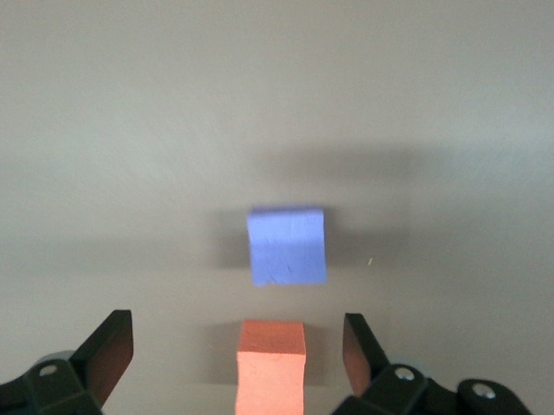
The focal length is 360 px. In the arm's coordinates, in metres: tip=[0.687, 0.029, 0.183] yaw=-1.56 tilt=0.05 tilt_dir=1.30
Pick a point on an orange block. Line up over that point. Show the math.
Orange block: pixel (271, 350)
Spot straight below the gripper: (255, 263)
Offset right in the image ≈ 0.011 m
Offset up in the image ≈ -0.081 m
Image right, in the arm's axes = (cos(yaw), sin(yaw)) = (cos(-1.56), sin(-1.56)) = (0.011, -1.000)
Image up, in the arm's axes = (-sin(yaw), cos(yaw)) = (1.000, 0.011)
Move = offset right * image right + offset up * image up = 0.011 * (0.011, -1.000) + (-0.081) * (1.000, 0.011) = (-0.081, -0.012) m
New position = tip + move = (0.687, 0.029) + (-0.081, -0.012) = (0.606, 0.017) m
Length of the move = sqrt((-0.081)^2 + (-0.012)^2) = 0.082 m
Lined up to begin with (within 0.02 m)? 0.082 >= 0.02, so no
